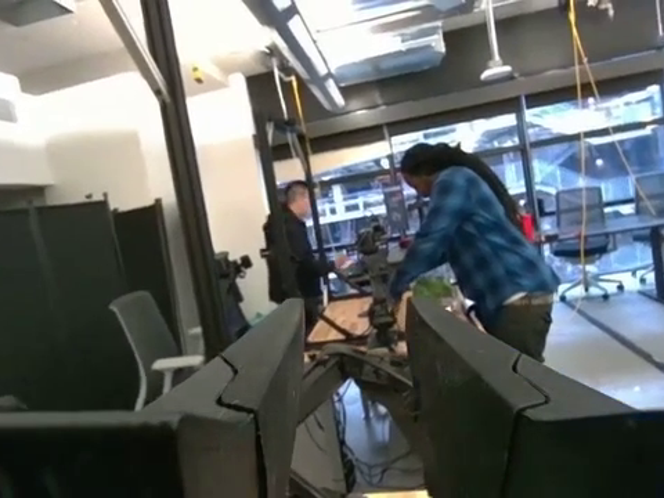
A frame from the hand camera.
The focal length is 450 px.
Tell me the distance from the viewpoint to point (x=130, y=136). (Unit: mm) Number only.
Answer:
3907
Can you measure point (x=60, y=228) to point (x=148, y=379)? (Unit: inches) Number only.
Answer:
52.2
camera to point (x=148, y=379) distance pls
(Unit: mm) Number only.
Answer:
2361
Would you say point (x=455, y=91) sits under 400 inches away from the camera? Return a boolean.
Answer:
True
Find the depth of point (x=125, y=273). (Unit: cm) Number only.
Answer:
334.8
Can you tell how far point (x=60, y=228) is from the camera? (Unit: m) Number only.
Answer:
2.959
